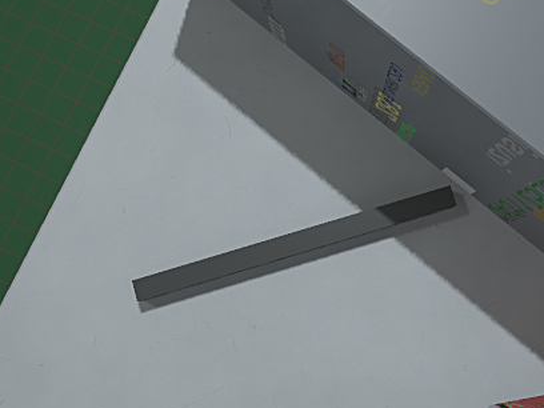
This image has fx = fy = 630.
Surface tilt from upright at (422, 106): 0 deg
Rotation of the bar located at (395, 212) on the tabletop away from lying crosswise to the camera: 16 deg
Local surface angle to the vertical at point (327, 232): 90 deg
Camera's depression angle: 81 deg
